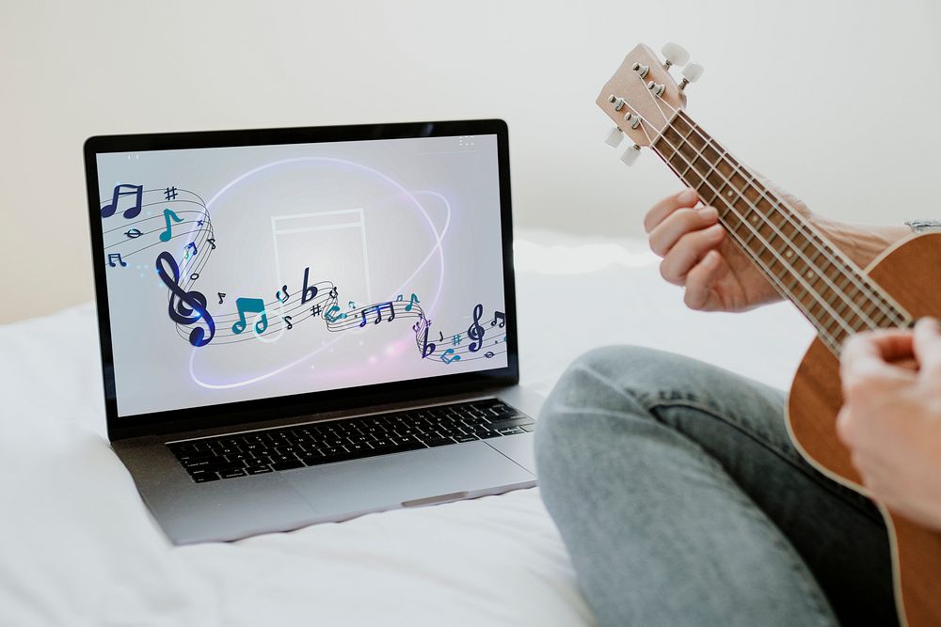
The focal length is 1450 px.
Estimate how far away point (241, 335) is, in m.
1.17
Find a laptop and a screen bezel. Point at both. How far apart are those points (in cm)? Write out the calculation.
Laptop: at (307, 322), depth: about 118.4 cm
Screen bezel: at (310, 398), depth: about 117.8 cm
Offset across the image: about 6.1 cm
Depth offset = 118.4 - 117.8 = 0.6 cm
Total distance = sqrt(offset across the image^2 + depth offset^2) = sqrt(6.1^2 + 0.6^2) = 6.1 cm
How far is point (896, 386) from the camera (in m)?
0.76
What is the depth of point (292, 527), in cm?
96.6
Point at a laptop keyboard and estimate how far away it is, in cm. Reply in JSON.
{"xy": [347, 438], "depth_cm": 109.9}
